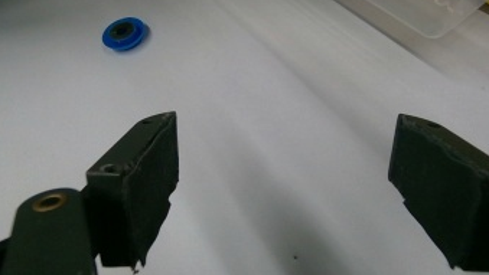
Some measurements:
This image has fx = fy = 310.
Looking at the picture, what's the actual width of the blue disc seen at column 124, row 32? Answer in a sentence.
=> For the blue disc seen at column 124, row 32, the width is 2.6 cm.
